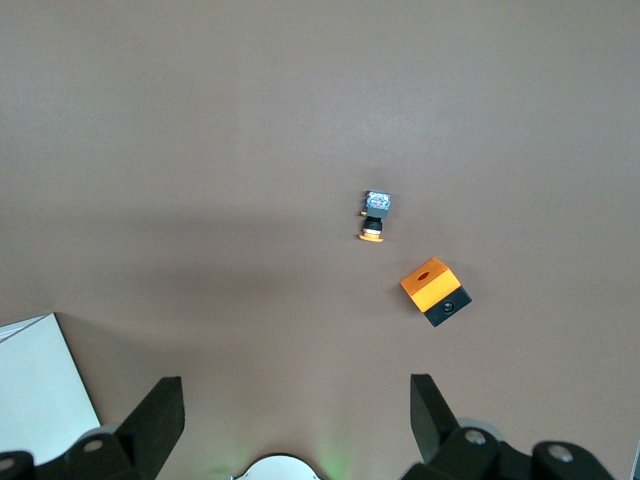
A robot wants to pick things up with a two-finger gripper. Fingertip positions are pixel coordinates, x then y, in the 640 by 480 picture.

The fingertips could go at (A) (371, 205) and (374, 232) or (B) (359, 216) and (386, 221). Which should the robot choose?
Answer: B

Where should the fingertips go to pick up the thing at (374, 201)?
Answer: [[357, 213], [390, 217]]

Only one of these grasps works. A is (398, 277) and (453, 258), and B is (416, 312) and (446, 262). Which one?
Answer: B

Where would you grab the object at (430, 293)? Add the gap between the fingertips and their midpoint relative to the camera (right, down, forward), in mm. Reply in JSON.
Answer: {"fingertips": [[412, 309], [459, 275]], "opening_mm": 90, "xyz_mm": [177, 80, 602]}

